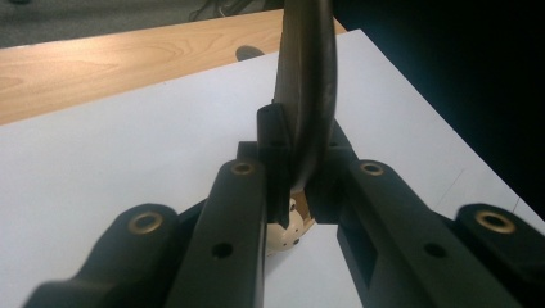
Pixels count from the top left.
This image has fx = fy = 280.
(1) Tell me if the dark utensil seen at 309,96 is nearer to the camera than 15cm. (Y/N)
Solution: Y
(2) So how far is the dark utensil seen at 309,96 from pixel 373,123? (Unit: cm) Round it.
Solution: 36cm
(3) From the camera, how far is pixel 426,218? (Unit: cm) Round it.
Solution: 6cm
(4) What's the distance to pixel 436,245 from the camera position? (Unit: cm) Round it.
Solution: 6cm
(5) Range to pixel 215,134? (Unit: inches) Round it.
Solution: 12in
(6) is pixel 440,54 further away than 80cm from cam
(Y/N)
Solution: N
